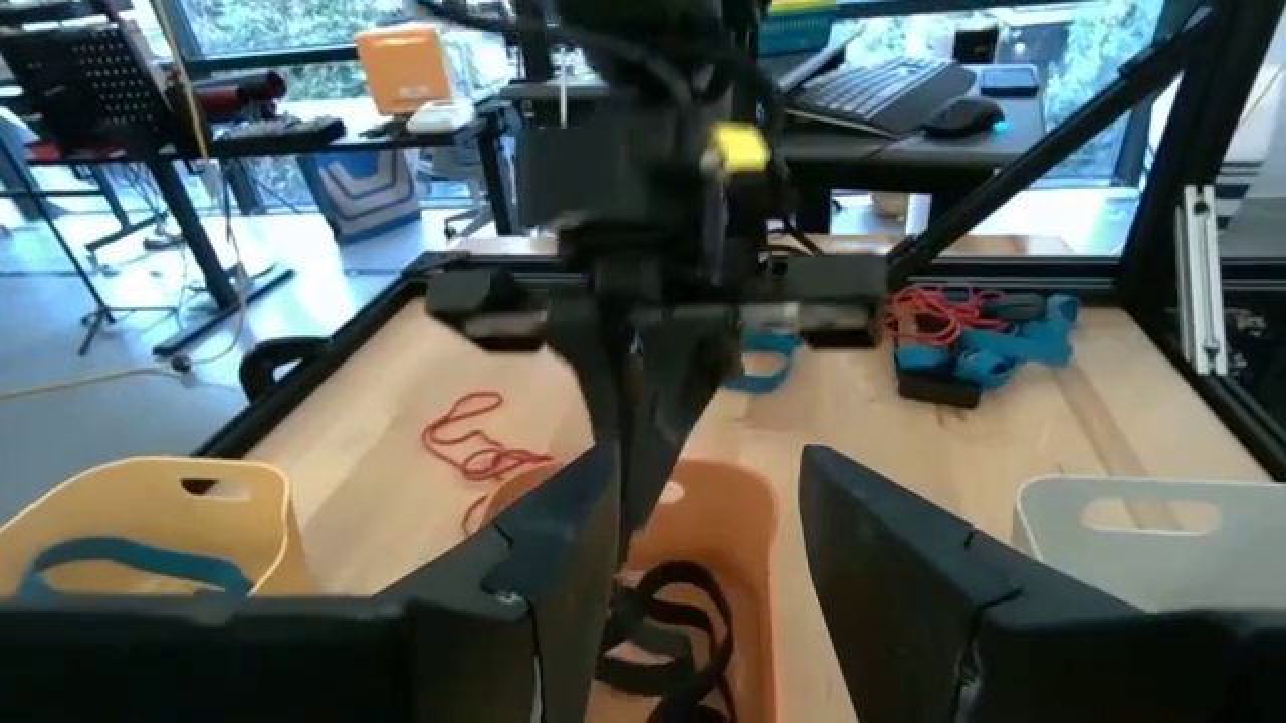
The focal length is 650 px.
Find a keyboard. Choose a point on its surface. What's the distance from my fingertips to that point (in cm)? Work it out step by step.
Where the fingertips would meet: pixel (709, 481), depth ≈ 11.0 cm
Keyboard: pixel (288, 133), depth ≈ 191.8 cm
Forward = object depth - fingertip depth = 191.8 - 11.0 = 180.8 cm
Right of the fingertips ≈ -108.3 cm
Down from the fingertips ≈ -71.7 cm
Distance = √(forward² + right² + down²) = √(180.8² + (-108.3)² + (-71.7)²) = 222.6 cm
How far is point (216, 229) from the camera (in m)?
2.963
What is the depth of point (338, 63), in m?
3.230
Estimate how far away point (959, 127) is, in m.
0.834
